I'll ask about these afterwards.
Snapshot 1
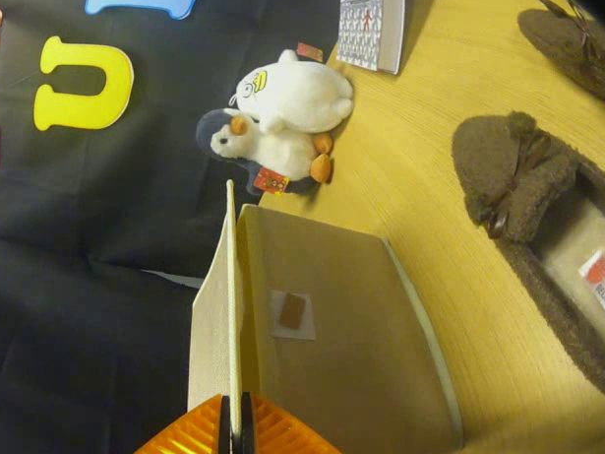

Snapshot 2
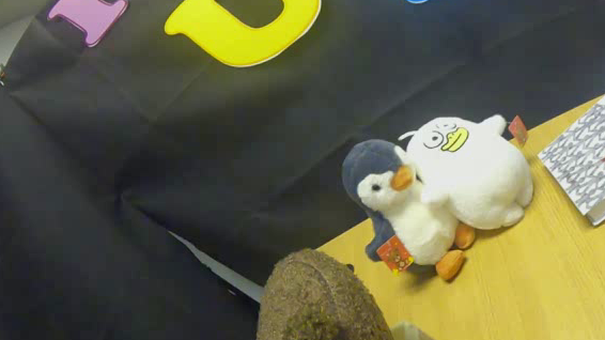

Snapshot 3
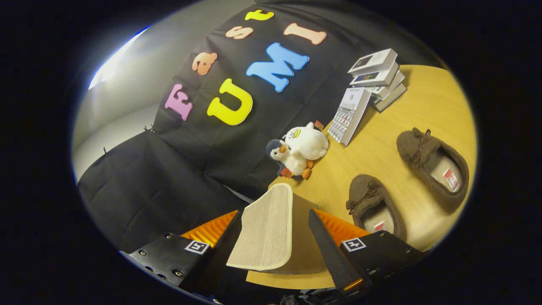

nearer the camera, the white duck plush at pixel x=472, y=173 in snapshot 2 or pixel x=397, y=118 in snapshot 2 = white duck plush at pixel x=472, y=173 in snapshot 2
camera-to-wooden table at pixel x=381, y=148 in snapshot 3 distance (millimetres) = 310
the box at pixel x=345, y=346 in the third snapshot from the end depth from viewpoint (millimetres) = 206
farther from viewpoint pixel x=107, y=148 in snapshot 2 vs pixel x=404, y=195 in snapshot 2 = pixel x=107, y=148 in snapshot 2
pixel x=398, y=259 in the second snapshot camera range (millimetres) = 445
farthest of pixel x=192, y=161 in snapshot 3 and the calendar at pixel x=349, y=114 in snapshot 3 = pixel x=192, y=161 in snapshot 3
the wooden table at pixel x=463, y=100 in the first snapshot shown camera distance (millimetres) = 292
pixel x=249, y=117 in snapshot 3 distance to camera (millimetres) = 883
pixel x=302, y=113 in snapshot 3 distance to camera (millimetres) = 832
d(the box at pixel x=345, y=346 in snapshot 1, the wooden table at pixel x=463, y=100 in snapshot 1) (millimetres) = 304
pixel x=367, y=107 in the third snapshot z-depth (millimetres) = 434
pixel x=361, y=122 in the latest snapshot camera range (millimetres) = 438
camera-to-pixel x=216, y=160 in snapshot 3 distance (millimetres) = 1037
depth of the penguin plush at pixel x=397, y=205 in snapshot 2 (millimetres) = 444
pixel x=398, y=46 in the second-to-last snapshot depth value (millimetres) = 674
